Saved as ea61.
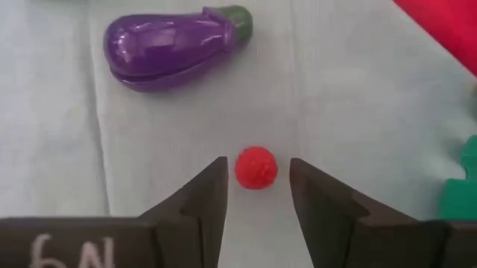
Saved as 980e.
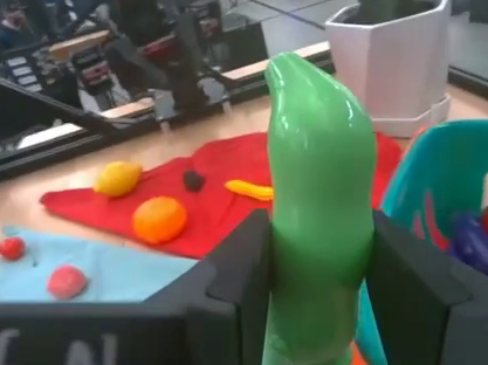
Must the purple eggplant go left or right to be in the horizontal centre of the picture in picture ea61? Right.
